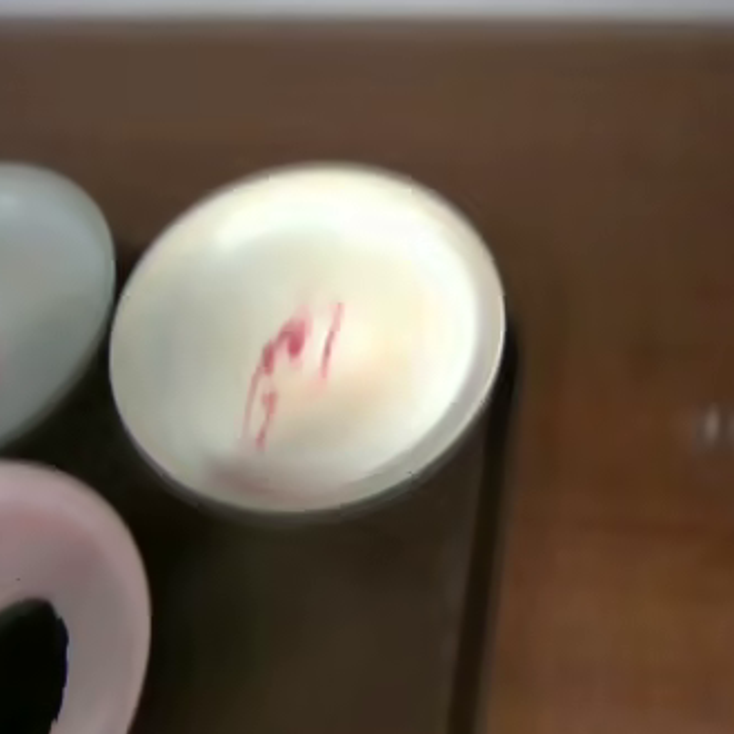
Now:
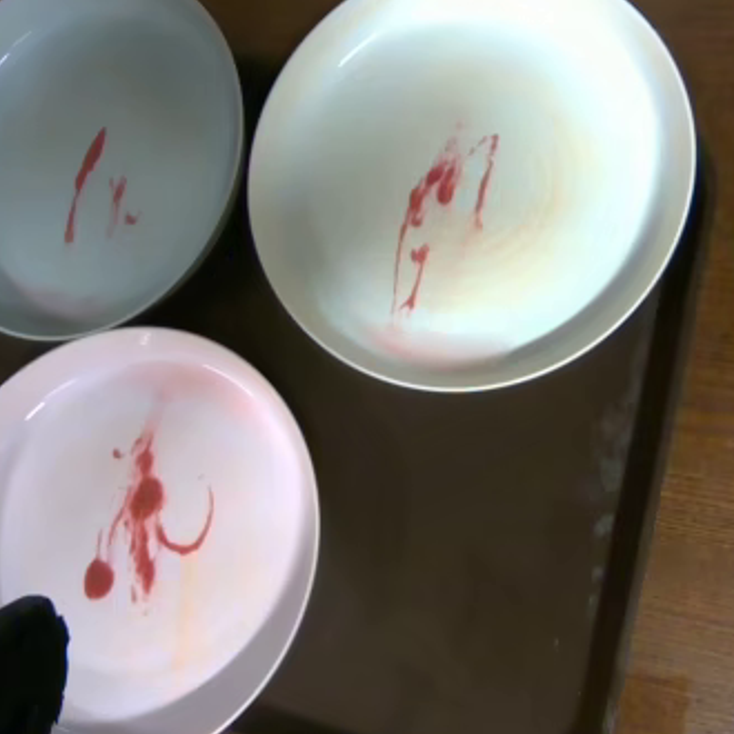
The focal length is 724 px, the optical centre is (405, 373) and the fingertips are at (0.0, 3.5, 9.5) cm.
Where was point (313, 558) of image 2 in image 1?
[143, 681]
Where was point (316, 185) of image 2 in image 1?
[176, 340]
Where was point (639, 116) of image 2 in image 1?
[460, 288]
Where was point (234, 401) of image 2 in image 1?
[74, 536]
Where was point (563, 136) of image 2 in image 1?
[398, 304]
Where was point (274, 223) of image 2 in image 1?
[133, 372]
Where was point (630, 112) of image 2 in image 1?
[454, 285]
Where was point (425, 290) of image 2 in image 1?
[274, 428]
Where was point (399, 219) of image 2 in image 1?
[251, 368]
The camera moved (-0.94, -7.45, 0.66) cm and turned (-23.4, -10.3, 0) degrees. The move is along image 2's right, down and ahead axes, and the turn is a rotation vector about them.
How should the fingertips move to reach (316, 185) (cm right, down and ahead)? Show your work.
In image 1: (176, 340)
Lens distortion: small
Without the rotation = (176, 340) rotated by (23.4, 10.3, 0) degrees = (298, 27)
Shift in y = 27 - 185 = -158 px
Pixels from centre = 27 - 373 = -346 px
Depth = (focal length * move down - pixels from centre * move ahead) / shift = (724 * (-7.45) - (-346) * 0.66) / (-158) = (-5393.8 - (-228.36)) / (-158) = -5165.44 / (-158) = 32.7 cm
Right of the camera = (x - centre x) * depth / focal length = (316 - 405) * 32.7 / 724 = -4.0 cm
Down from the camera = (y - centre y) * depth / focal length = (185 - 373) * 32.7 / 724 = -8.5 cm
Offset = (right, down, depth) - fingertips = (-4.0, -8.5, 32.7) - (0.0, 3.5, 9.5) = (-4.0, -12.0, 23.2) cm
Would closing now pinch that exact spot? no
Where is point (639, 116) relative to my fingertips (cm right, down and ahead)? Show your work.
In image 1: (460, 288)
Lens distortion: small
Without the rotation = (460, 288) rotated by (23.4, 10.3, 0) degrees = (615, -57)
Shift in y = -57 - 116 = -173 px
Pixels from centre = -57 - 373 = -430 px
Depth = (focal length * move down - pixels from centre * move ahead) / shift = (724 * (-7.45) - (-430) * 0.66) / (-173) = (-5393.8 - (-283.8)) / (-173) = -5110 / (-173) = 29.5 cm
Right of the camera = (x - centre x) * depth / focal length = (639 - 405) * 29.5 / 724 = 9.5 cm
Down from the camera = (y - centre y) * depth / focal length = (116 - 373) * 29.5 / 724 = -10.5 cm
Offset = (right, down, depth) - fingertips = (9.5, -10.5, 29.5) - (0.0, 3.5, 9.5) = (9.5, -14.0, 20.0) cm
Would closing now pinch that exact spot? no
